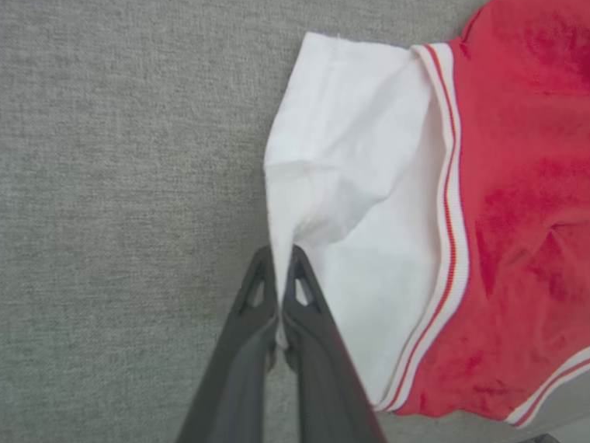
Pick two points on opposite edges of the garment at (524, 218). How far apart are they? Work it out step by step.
Real size ≈ 19.1 cm
Edge pixels: (467, 24), (571, 378)
Size in pixels = √((571 - 467)² + (378 - 24)²) = 369 px
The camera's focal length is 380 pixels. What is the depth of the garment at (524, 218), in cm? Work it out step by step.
Depth = focal length × real size / size in pixels = 380 × 19.1 / 369 = 19.7 cm
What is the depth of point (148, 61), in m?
0.134
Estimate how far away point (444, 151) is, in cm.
16.2
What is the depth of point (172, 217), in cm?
13.5
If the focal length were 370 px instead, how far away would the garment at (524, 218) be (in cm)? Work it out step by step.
Depth = focal length × real size / size in pixels = 370 × 19.1 / 369 = 19.2 cm
